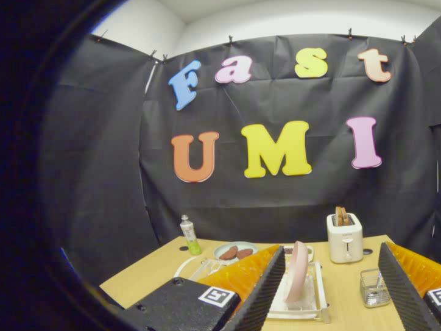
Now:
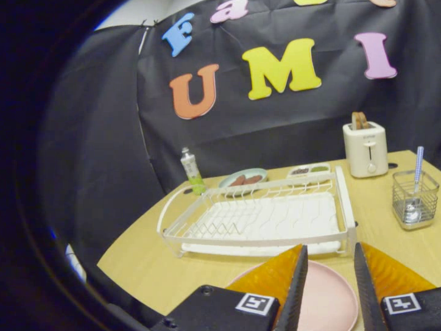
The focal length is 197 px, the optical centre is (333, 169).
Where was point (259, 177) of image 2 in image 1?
[250, 250]
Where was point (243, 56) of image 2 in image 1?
[242, 131]
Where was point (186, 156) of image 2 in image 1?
[186, 223]
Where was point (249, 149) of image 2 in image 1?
[241, 222]
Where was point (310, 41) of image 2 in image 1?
[305, 125]
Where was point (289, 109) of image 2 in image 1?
[280, 192]
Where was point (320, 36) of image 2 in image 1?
[314, 118]
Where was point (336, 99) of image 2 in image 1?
[323, 187]
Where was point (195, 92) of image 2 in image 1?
[195, 157]
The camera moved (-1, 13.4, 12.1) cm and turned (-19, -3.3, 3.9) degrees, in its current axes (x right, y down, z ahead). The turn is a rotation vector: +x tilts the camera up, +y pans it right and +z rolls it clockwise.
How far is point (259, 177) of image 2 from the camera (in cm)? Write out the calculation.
Match in image 1: (250, 250)
Lens distortion: too large to triangulate
Depth ≈ 74.5 cm
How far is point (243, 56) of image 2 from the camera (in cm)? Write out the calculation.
Match in image 1: (242, 131)
Lens distortion: too large to triangulate
Depth ≈ 71.7 cm
